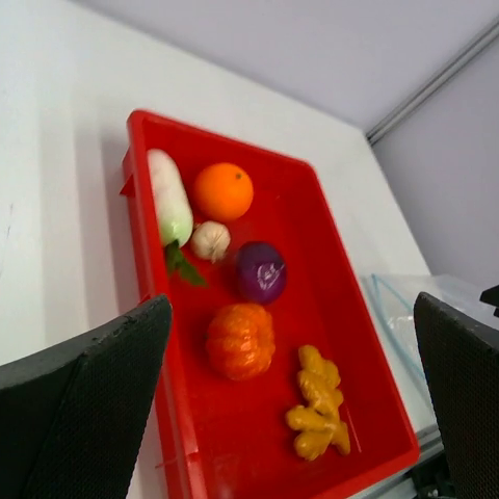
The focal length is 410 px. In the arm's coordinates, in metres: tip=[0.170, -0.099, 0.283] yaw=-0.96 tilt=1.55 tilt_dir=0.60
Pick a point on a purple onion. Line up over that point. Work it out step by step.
Purple onion: at (261, 265)
Spot straight below the gripper: (80, 439)
Gap right in the picture ≈ 0.127 m
Gap up in the picture ≈ 0.198 m
Picture right, in the arm's axes = (cos(yaw), sin(yaw)) = (cos(-0.96), sin(-0.96)) = (0.574, -0.819)
Picture up, in the arm's axes = (-sin(yaw), cos(yaw)) = (0.819, 0.574)
Move = gap right × picture right + gap up × picture up = 0.127 × (0.574, -0.819) + 0.198 × (0.819, 0.574) = (0.235, 0.010) m
Goal = tip + move = (0.170, -0.099) + (0.235, 0.010) = (0.405, -0.089) m
Distance to move = √(0.235² + 0.010²) = 0.235 m
Lined up before the move (within 0.02 m)? 0.235 ≥ 0.02, so no
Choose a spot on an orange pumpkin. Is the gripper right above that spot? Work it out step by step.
Orange pumpkin: at (240, 335)
Spot straight below the gripper: (80, 439)
Gap right in the picture ≈ 0.103 m
Gap up in the picture ≈ 0.100 m
Picture right, in the arm's axes = (cos(yaw), sin(yaw)) = (cos(-0.96), sin(-0.96)) = (0.574, -0.819)
Picture up, in the arm's axes = (-sin(yaw), cos(yaw)) = (0.819, 0.574)
Move = gap right × picture right + gap up × picture up = 0.103 × (0.574, -0.819) + 0.100 × (0.819, 0.574) = (0.141, -0.027) m
Goal = tip + move = (0.170, -0.099) + (0.141, -0.027) = (0.311, -0.126) m
Distance to move = √(0.141² + (-0.027)²) = 0.144 m
Lined up (within 0.02 m)? 0.144 ≥ 0.02, so no
